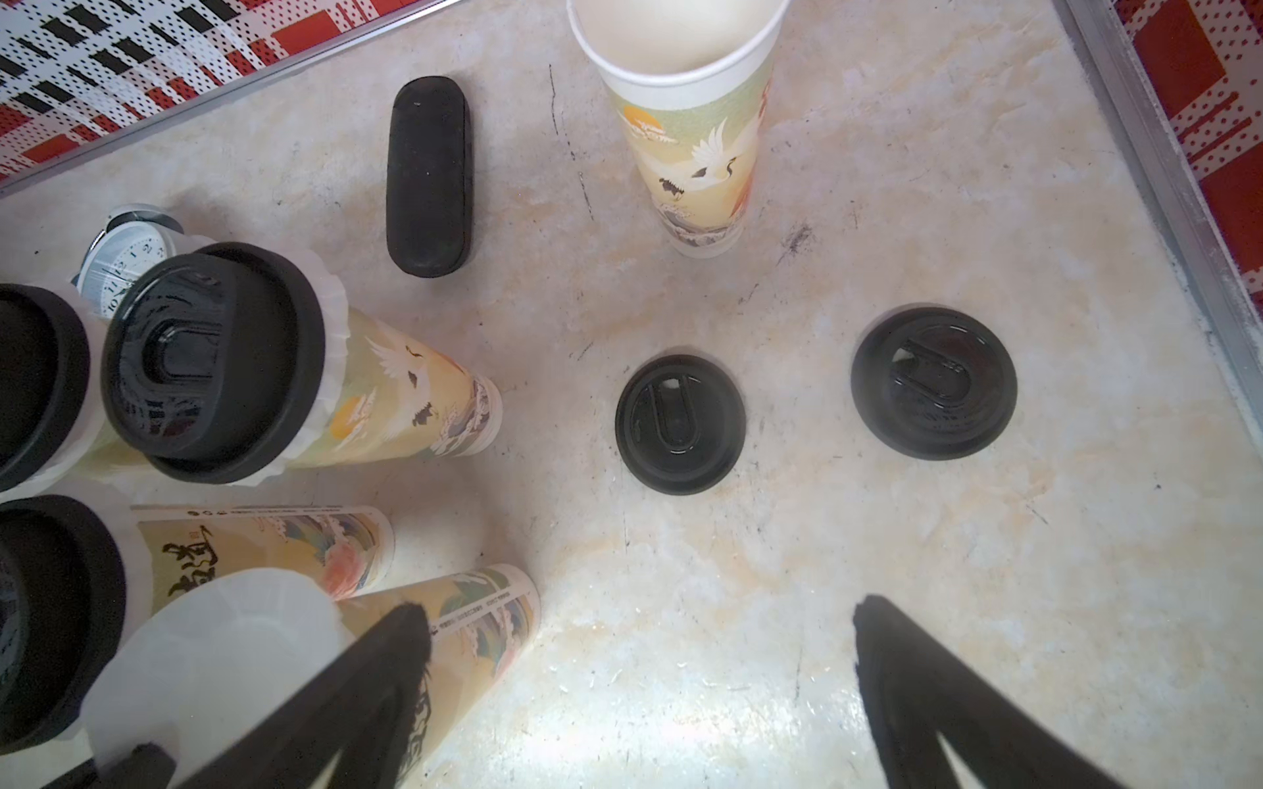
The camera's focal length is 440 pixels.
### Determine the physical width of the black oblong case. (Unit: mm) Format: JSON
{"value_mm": 66}

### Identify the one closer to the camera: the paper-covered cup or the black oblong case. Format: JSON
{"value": "paper-covered cup"}

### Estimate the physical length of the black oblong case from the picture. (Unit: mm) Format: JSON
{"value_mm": 163}

